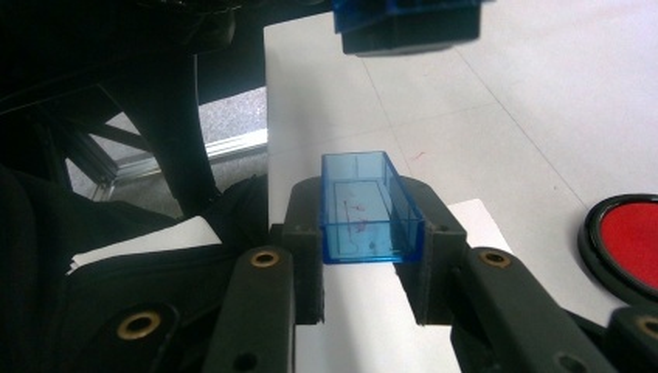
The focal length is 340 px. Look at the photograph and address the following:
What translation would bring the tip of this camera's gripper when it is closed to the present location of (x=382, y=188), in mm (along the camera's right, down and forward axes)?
(10, -8, 6)

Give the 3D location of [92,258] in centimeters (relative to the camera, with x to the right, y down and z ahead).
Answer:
(-14.7, 4.5, 20.9)

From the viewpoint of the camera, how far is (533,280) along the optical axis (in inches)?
2.55

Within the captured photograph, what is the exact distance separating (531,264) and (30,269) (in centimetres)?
28.3

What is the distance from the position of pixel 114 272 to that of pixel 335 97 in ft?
0.734

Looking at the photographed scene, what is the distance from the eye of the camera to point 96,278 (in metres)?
0.200

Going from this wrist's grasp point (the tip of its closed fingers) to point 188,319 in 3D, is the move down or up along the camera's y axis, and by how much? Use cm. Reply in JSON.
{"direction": "down", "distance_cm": 1.7}

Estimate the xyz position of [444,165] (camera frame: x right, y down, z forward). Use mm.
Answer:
(84, -15, 241)

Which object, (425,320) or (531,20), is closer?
(425,320)

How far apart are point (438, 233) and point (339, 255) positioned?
0.023 metres

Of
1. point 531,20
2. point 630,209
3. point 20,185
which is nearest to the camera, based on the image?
point 630,209

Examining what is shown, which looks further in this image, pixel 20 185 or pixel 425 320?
pixel 20 185

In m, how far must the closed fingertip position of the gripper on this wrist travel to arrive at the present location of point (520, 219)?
0.141

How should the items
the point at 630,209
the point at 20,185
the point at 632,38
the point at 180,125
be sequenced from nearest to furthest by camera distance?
the point at 630,209, the point at 20,185, the point at 632,38, the point at 180,125

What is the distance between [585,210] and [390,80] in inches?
7.49

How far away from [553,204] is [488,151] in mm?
56

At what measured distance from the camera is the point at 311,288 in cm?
7.9

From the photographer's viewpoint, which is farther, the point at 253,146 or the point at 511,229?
the point at 253,146

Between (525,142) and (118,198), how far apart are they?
4.806ft

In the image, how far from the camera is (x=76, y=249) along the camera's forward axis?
219 millimetres

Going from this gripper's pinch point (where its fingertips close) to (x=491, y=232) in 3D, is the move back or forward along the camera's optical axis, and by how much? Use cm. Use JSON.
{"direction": "forward", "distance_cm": 8.9}

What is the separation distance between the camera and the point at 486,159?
0.238m

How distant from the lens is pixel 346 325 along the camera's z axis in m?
0.180

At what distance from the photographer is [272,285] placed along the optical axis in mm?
63

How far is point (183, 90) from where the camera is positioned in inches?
14.86

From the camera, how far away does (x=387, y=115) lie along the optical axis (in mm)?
286

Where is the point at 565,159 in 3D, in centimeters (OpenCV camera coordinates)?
(16.1, -1.9, 22.6)
